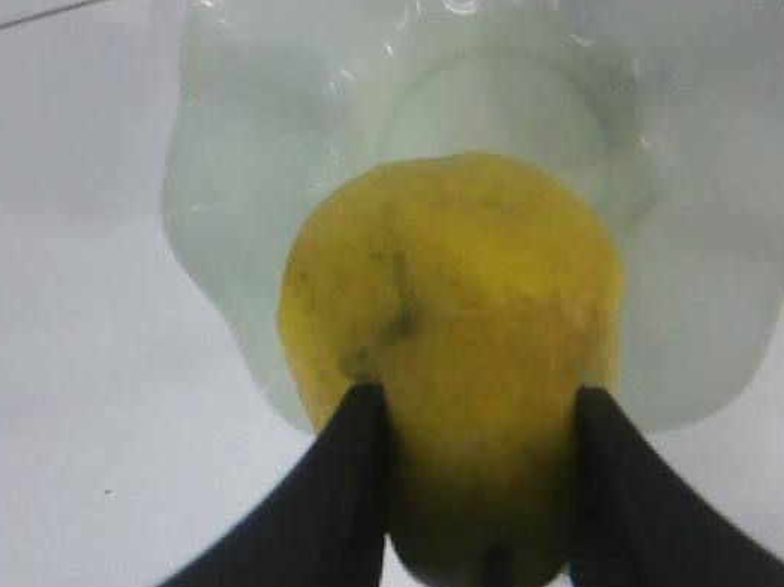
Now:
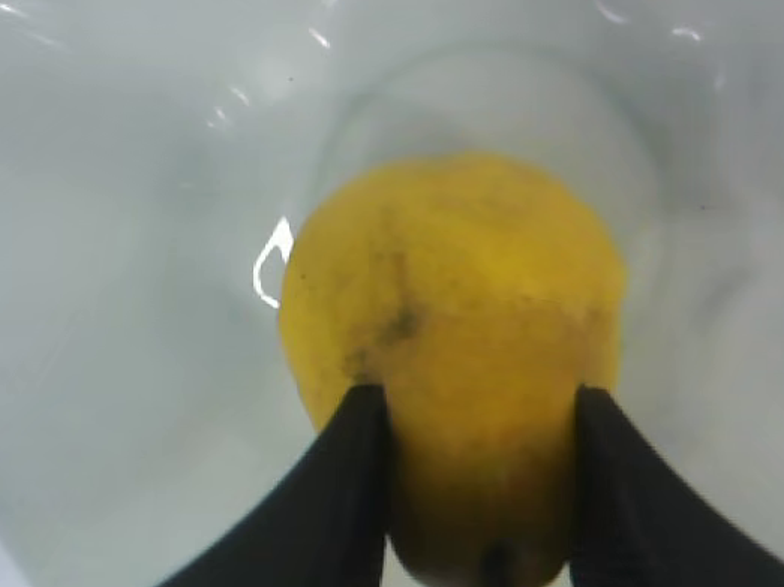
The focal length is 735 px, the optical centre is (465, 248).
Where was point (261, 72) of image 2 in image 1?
[356, 63]
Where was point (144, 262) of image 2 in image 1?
[286, 175]
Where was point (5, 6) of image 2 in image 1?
[230, 18]
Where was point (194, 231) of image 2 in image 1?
[311, 160]
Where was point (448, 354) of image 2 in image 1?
moved
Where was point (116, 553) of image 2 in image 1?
[249, 372]
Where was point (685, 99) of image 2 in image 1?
[620, 86]
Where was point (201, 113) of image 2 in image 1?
[319, 87]
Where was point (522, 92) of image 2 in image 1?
[518, 79]
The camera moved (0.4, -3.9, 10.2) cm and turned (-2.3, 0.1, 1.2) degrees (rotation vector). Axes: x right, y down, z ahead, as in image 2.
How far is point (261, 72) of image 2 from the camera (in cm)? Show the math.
Same point in image 1: (356, 63)
Lens distortion: small
With the camera's turn undone = (356, 63) rotated by (2.3, -0.1, -1.2) degrees = (349, 34)
Parallax in x = 349 - 261 = 88 px
Pixels from centre = 349 - 465 = -116 px
Depth = (focal length * move right - pixels from centre * move ahead) / parallax = (735 * 0.4 - (-116) * 10.2) / 88 = (294 - (-1183.2)) / 88 = 1477.2 / 88 = 16.8 cm
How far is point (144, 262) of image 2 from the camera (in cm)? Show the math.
Same point in image 1: (286, 175)
Lens distortion: small
With the camera's turn undone = (286, 175) rotated by (2.3, -0.1, -1.2) degrees = (282, 149)
Parallax in x = 282 - 144 = 138 px
Pixels from centre = 282 - 465 = -183 px
Depth = (focal length * move right - pixels from centre * move ahead) / parallax = (735 * 0.4 - (-183) * 10.2) / 138 = (294 - (-1866.6)) / 138 = 2160.6 / 138 = 15.7 cm
